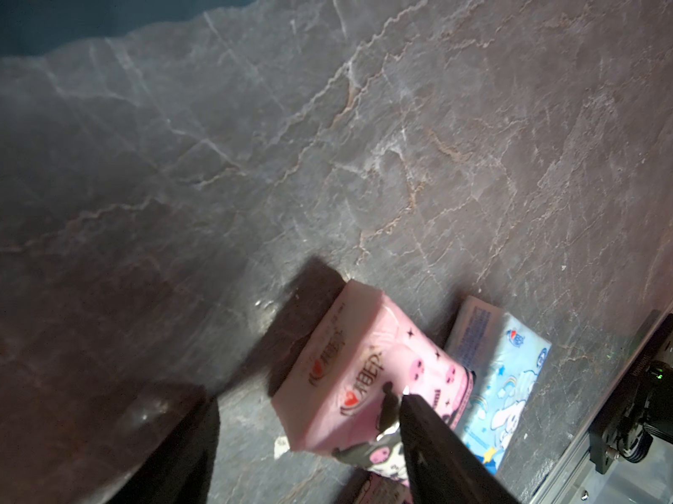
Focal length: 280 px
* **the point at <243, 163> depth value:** 86 millimetres.
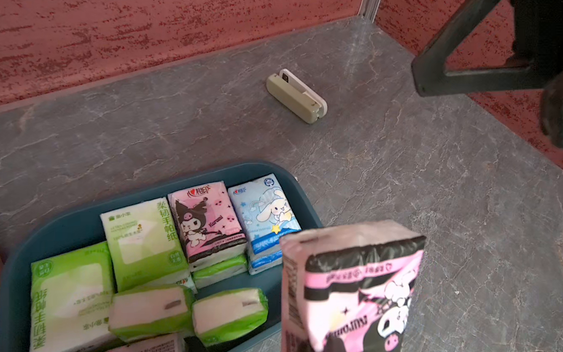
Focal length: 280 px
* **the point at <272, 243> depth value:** 278 millimetres.
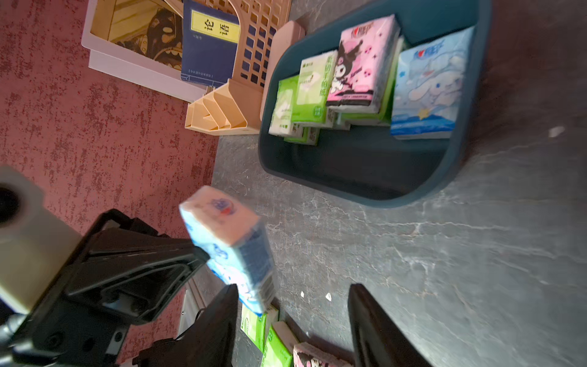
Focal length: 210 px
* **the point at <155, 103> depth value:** 590 millimetres.
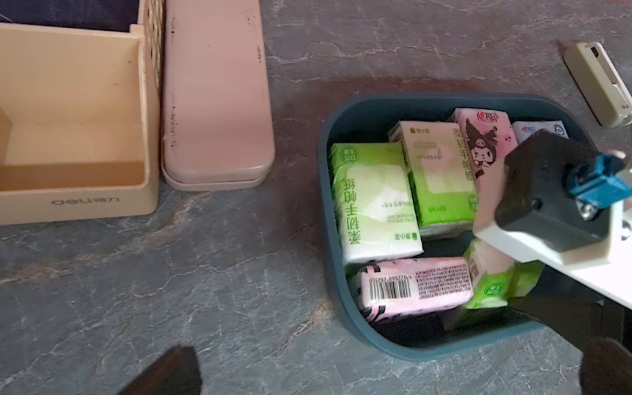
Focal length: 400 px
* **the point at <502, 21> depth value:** 439 millimetres.
